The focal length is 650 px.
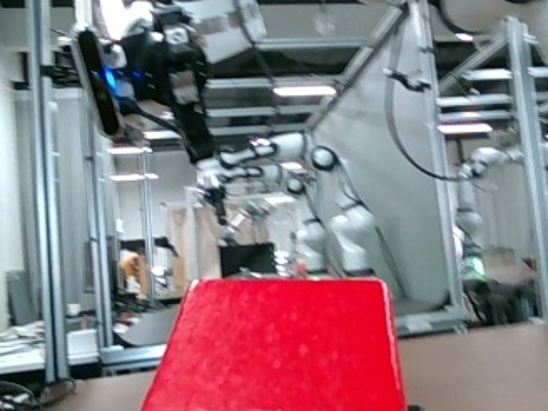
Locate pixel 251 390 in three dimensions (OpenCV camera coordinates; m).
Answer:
(-0.004, 0.035, 0.125)

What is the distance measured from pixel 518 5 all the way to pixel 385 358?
0.859 m

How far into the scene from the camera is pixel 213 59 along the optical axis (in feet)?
2.186

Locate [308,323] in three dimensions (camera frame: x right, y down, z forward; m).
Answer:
(0.008, 0.025, 0.140)

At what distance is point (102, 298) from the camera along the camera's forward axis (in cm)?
217.3

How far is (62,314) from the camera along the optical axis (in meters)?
1.475

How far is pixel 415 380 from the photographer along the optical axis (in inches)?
42.98

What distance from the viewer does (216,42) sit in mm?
665

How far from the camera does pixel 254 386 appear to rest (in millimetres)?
125

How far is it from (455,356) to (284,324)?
121.1cm

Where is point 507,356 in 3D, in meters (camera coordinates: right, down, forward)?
(0.442, 0.286, 1.198)

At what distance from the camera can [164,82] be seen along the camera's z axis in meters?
0.615

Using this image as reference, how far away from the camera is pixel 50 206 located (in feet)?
4.889

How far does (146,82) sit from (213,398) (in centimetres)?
52.6

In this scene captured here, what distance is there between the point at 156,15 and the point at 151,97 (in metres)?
0.082

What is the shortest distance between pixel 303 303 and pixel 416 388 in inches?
37.46

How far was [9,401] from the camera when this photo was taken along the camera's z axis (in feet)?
4.243
